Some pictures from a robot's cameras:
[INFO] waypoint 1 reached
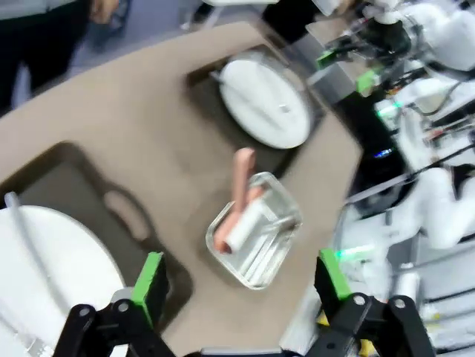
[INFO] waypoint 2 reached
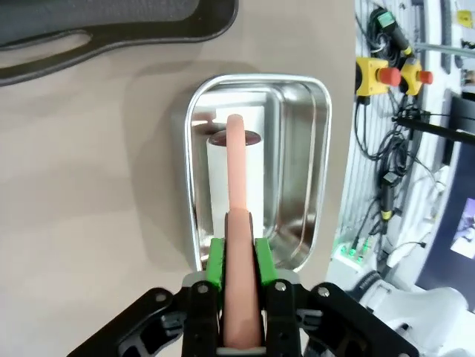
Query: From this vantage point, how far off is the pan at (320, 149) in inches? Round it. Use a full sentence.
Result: In this image, the depth of the pan at (320, 149) is roughly 9 inches.
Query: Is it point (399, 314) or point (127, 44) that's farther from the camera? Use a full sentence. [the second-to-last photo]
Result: Checking point (399, 314) against point (127, 44), the farther from the camera turns out to be point (127, 44).
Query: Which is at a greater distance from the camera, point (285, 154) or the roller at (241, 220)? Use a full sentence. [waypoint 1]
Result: When point (285, 154) and the roller at (241, 220) are compared by camera distance, the farther is point (285, 154).
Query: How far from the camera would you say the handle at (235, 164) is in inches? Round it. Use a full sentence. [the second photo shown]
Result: Along the camera's viewing axis, the handle at (235, 164) is 6 inches out.
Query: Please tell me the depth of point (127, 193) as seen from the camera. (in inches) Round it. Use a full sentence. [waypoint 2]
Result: The camera depth at point (127, 193) is 8 inches.
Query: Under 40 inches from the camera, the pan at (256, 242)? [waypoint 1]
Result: Yes.
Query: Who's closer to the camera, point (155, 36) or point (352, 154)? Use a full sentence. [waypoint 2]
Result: Looking at point (155, 36) and point (352, 154), what sits nearer the lens is point (155, 36).
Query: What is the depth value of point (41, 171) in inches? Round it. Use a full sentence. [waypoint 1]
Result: The photo places point (41, 171) at a depth of 12 inches.
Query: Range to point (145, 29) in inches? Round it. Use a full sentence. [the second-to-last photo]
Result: Point (145, 29) appears at a camera distance of 66 inches.
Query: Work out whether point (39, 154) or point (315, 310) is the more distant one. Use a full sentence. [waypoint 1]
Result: Of point (39, 154) and point (315, 310), the one farther from the camera is point (315, 310).
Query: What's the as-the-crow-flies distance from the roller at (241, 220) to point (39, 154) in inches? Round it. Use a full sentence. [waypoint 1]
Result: The vector from the roller at (241, 220) to point (39, 154) has a length of 12 inches.
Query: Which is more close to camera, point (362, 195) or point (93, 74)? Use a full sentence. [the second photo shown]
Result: Between point (362, 195) and point (93, 74), the lens is nearest to point (93, 74).
